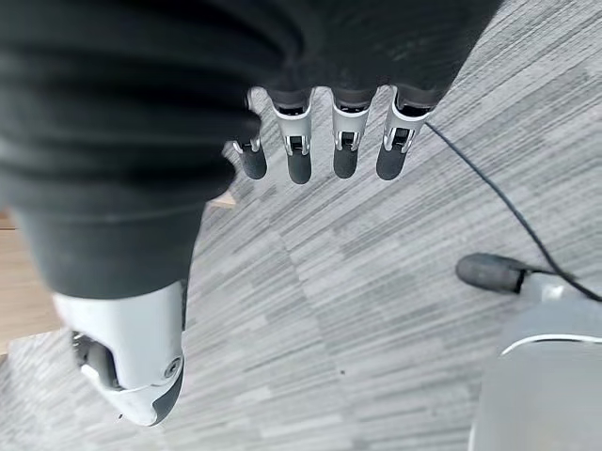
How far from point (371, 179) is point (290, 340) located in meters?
0.48

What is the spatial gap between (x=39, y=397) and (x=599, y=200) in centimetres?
300.4

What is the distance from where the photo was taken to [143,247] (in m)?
0.07

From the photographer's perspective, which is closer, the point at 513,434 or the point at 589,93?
the point at 513,434

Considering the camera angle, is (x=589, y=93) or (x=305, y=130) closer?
(x=305, y=130)

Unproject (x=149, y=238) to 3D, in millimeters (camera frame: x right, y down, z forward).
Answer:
(-30, 0, 65)

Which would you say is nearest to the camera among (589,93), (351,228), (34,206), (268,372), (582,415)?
(34,206)

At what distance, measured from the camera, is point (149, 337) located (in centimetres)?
9.7

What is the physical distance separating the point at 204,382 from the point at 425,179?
955 mm

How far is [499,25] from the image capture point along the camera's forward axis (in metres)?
0.53

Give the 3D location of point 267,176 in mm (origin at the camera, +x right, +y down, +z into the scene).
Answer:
(-56, -182, 848)

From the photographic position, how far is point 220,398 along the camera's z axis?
1001 millimetres

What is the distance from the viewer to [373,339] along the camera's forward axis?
688 mm

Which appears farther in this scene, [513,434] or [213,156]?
[513,434]

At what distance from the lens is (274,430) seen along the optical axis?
2.860 ft

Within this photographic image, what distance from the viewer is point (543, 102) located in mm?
497

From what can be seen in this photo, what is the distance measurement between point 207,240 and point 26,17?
1.00 m

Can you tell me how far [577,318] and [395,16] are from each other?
38.3 centimetres

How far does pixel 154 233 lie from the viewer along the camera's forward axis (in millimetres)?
65

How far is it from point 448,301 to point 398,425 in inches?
12.20

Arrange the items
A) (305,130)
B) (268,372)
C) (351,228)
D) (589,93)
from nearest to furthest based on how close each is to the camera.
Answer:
(305,130), (589,93), (351,228), (268,372)

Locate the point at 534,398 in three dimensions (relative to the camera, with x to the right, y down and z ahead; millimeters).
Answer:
(196, 126, 234)

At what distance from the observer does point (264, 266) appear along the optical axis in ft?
2.84
